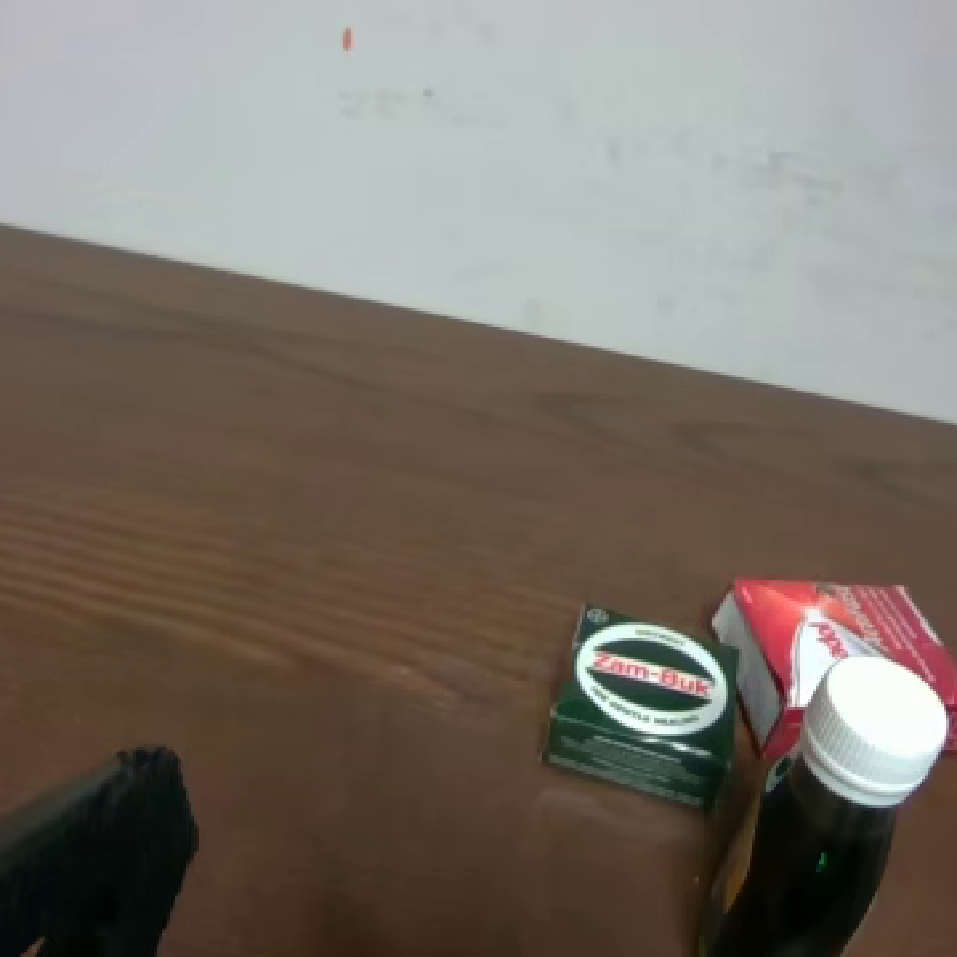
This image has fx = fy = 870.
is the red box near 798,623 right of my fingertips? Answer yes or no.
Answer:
Yes
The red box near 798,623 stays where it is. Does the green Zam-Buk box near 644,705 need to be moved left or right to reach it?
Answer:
right
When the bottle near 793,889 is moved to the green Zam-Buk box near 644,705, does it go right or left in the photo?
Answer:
left
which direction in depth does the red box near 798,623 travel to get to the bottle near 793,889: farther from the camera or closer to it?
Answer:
closer
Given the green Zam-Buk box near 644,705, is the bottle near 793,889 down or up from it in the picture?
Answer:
down
